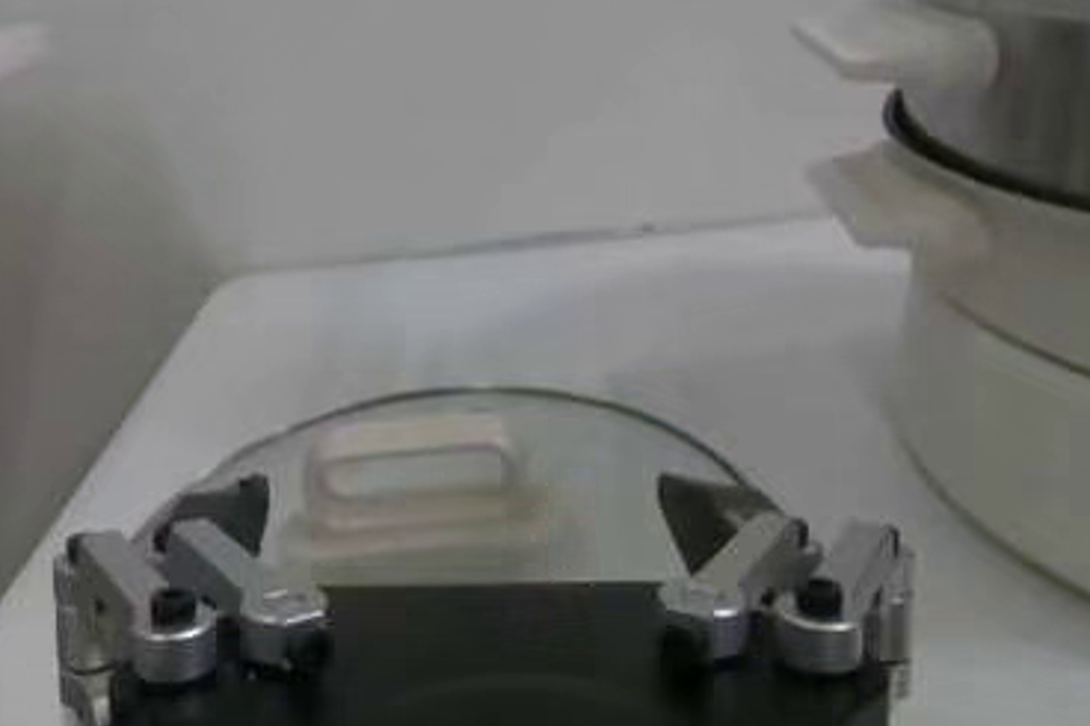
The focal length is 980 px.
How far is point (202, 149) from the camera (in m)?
0.711
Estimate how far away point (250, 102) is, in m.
0.694
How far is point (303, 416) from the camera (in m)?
0.531
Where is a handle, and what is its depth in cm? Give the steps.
Position in the image: (895, 40)
Edge pixels: (794, 31), (995, 48)
Span in the image = sqrt((995 - 794)**2 + (48 - 31)**2) = 202 px
True span ~ 7.1 cm
Depth = focal length * true span / span in the image = 980 * 7.1 / 202 = 34.4 cm
